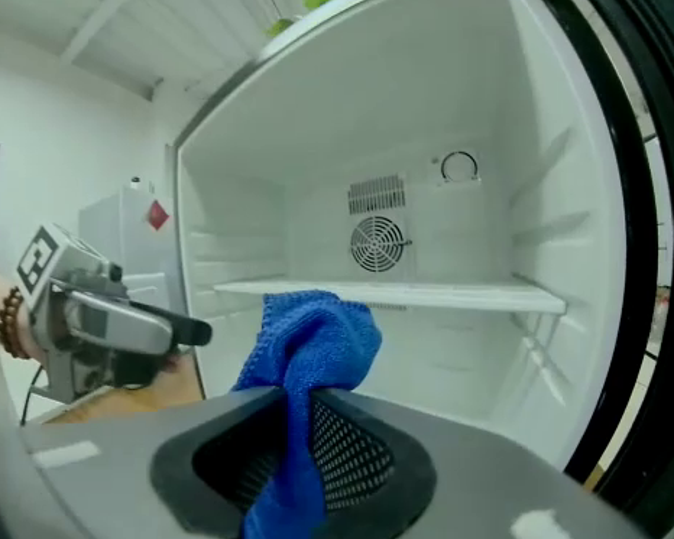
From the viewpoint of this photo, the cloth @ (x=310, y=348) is 10.5 centimetres away.
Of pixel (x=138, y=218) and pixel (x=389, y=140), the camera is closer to pixel (x=389, y=140).
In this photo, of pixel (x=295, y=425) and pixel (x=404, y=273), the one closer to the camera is pixel (x=295, y=425).
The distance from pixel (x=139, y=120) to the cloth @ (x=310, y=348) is 244.7 centimetres.
